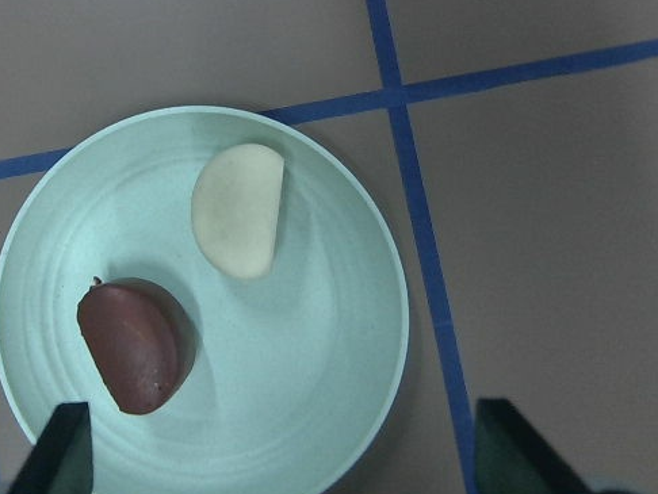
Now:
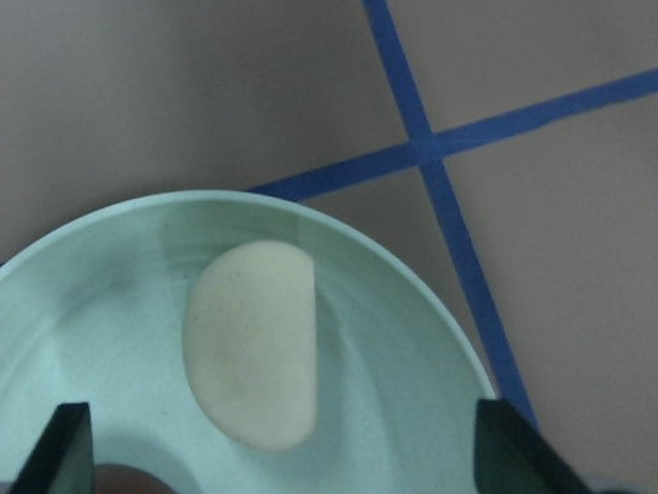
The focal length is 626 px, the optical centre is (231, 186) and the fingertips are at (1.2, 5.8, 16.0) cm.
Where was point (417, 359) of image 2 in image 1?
[358, 243]
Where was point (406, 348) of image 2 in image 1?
[352, 235]
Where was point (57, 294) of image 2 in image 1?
[118, 167]
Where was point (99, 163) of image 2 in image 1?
[156, 83]
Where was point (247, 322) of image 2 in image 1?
[233, 194]
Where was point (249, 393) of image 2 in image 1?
[229, 238]
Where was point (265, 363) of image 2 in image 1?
[242, 221]
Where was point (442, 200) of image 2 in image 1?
[401, 135]
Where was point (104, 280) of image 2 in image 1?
[150, 162]
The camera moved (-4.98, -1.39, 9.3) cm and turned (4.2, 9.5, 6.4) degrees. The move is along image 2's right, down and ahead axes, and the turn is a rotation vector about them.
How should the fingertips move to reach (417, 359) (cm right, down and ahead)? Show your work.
In image 1: (358, 243)
Lens distortion: small
Corrected for the turn = (358, 243) rotated by (-4.2, -9.5, -6.4) degrees = (261, 279)
Parallax in x = 261 - 417 = -156 px
Pixels from centre = 261 - 231 = 30 px
Depth = (focal length * move right - pixels from centre * move ahead) / parallax = (626 * (-4.98) - 30 * 9.3) / (-156) = (-3117.48 - 279) / (-156) = -3396.48 / (-156) = 21.8 cm
Right of the camera = (x - centre x) * depth / focal length = (417 - 231) * 21.8 / 626 = 6.5 cm
Down from the camera = (y - centre y) * depth / focal length = (359 - 186) * 21.8 / 626 = 6.0 cm
Offset = (right, down, depth) - fingertips = (6.5, 6.0, 21.8) - (1.2, 5.8, 16.0) = (5.3, 0.2, 5.8) cm
Between the fingers? no
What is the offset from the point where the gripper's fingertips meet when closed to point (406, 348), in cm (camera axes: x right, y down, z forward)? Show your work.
In image 1: (352, 235)
Lens distortion: small
Corrected for the turn = (352, 235) rotated by (-4.2, -9.5, -6.4) degrees = (255, 272)
Parallax in x = 255 - 406 = -151 px
Pixels from centre = 255 - 231 = 24 px
Depth = (focal length * move right - pixels from centre * move ahead) / parallax = (626 * (-4.98) - 24 * 9.3) / (-151) = (-3117.48 - 223.2) / (-151) = -3340.68 / (-151) = 22.1 cm
Right of the camera = (x - centre x) * depth / focal length = (406 - 231) * 22.1 / 626 = 6.2 cm
Down from the camera = (y - centre y) * depth / focal length = (348 - 186) * 22.1 / 626 = 5.7 cm
Offset = (right, down, depth) - fingertips = (6.2, 5.7, 22.1) - (1.2, 5.8, 16.0) = (5.0, -0.1, 6.1) cm
Between the fingers? no
